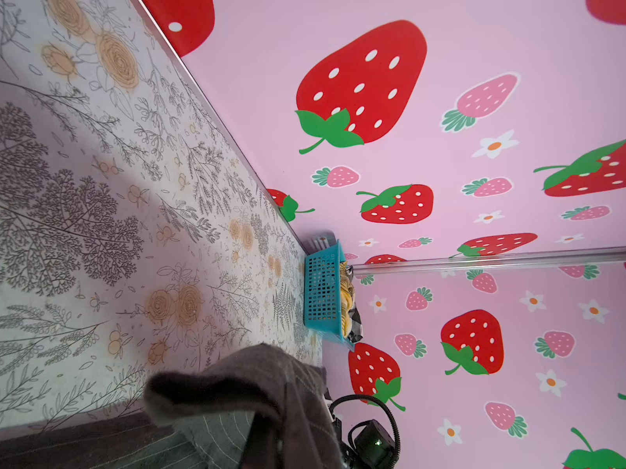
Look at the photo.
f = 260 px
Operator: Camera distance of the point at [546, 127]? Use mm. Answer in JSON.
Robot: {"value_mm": 475}
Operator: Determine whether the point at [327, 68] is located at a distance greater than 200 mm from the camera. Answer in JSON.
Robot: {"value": true}
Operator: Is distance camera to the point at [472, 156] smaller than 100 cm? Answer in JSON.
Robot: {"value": true}
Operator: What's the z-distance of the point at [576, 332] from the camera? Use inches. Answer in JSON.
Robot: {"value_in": 33}
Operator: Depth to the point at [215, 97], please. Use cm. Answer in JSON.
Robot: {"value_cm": 37}
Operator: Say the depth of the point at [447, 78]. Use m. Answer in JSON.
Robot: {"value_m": 0.38}
